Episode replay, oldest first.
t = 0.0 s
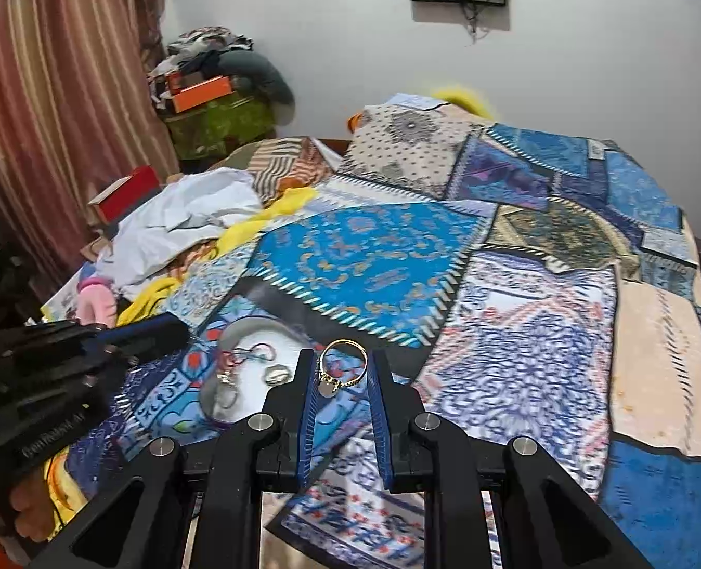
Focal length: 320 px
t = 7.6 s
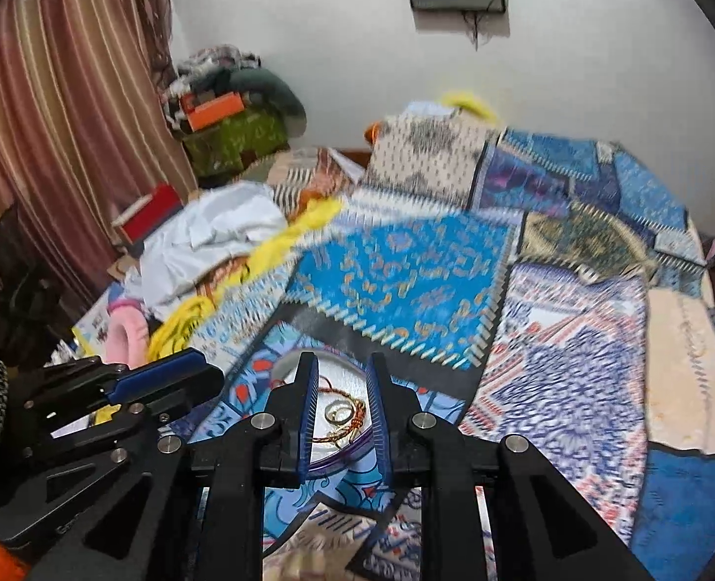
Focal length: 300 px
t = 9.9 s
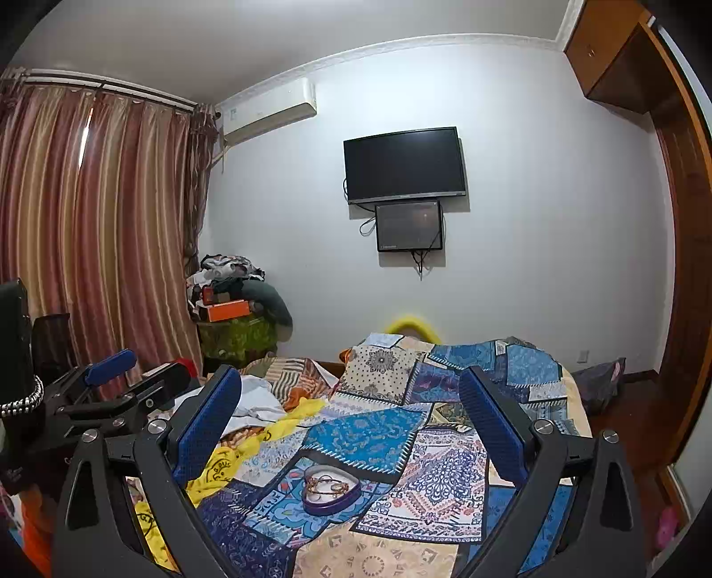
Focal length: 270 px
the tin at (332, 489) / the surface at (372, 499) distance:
70 millimeters
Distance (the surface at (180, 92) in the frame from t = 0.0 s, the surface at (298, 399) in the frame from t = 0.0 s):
1589 millimeters
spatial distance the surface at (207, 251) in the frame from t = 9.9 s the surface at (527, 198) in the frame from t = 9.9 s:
2502 millimeters
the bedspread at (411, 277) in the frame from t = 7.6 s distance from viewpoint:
320 millimeters
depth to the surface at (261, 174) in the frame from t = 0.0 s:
971 millimeters
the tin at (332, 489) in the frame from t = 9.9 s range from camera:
372 millimeters
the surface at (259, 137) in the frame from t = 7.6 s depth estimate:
1427 millimeters
